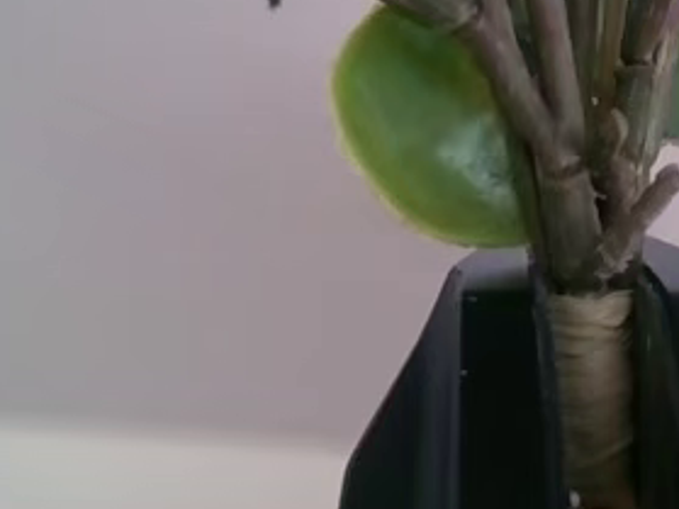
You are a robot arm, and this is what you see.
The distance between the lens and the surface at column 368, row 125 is 9cm.
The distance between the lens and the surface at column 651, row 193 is 8cm.
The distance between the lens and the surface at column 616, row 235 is 8cm.
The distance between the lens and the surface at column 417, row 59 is 9cm.
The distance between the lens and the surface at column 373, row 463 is 7cm.
